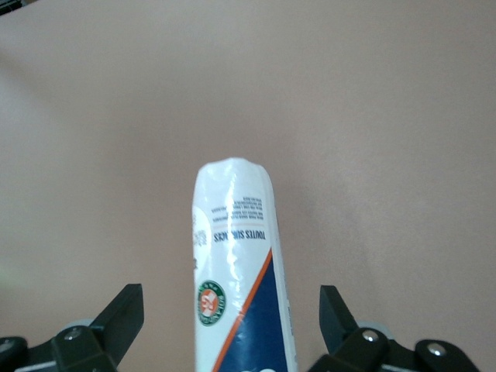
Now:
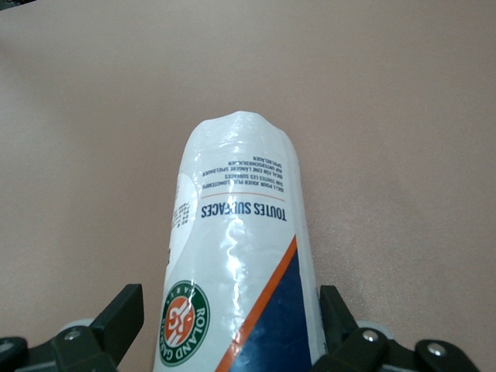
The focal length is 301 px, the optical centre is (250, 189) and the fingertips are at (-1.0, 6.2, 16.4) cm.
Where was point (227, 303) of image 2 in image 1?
[234, 292]
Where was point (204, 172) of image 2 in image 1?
[212, 209]
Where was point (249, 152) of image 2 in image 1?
[240, 194]
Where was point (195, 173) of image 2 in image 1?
[206, 209]
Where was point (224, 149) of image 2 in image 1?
[224, 192]
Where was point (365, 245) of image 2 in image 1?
[318, 238]
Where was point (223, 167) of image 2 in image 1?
[224, 206]
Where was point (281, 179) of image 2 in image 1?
[261, 210]
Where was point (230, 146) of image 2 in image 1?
[228, 190]
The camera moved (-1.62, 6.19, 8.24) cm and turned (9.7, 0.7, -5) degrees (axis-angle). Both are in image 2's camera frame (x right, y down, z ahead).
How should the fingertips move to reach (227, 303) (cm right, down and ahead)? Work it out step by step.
Same point in image 1: (234, 292)
Lens distortion: small
Without the rotation = (234, 292) rotated by (-9.7, -0.7, 5) degrees = (217, 351)
Parallax in y = 351 - 303 = 48 px
Pixels from centre = 351 - 189 = 162 px
Depth = (focal length * move down - pixels from centre * move ahead) / parallax = (301 * 6.19 - 162 * 8.24) / 48 = (1863.19 - 1334.88) / 48 = 528.31 / 48 = 11.0 cm
Right of the camera = (x - centre x) * depth / focal length = (227 - 250) * 11.0 / 301 = -0.8 cm
Down from the camera = (y - centre y) * depth / focal length = (303 - 189) * 11.0 / 301 = 4.2 cm
Offset = (right, down, depth) - fingertips = (-0.8, 4.2, 11.0) - (-1.0, 6.2, 16.4) = (0.2, -2.0, -5.4) cm
Between the fingers? no
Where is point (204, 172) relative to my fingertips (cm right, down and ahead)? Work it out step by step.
Same point in image 1: (212, 209)
Lens distortion: small
Without the rotation = (212, 209) rotated by (-9.7, -0.7, 5) degrees = (203, 258)
Parallax in y = 258 - 172 = 86 px
Pixels from centre = 258 - 189 = 69 px
Depth = (focal length * move down - pixels from centre * move ahead) / parallax = (301 * 6.19 - 69 * 8.24) / 86 = (1863.19 - 568.56) / 86 = 1294.63 / 86 = 15.1 cm
Right of the camera = (x - centre x) * depth / focal length = (204 - 250) * 15.1 / 301 = -2.3 cm
Down from the camera = (y - centre y) * depth / focal length = (172 - 189) * 15.1 / 301 = -0.9 cm
Offset = (right, down, depth) - fingertips = (-2.3, -0.9, 15.1) - (-1.0, 6.2, 16.4) = (-1.3, -7.1, -1.3) cm
Between the fingers? no
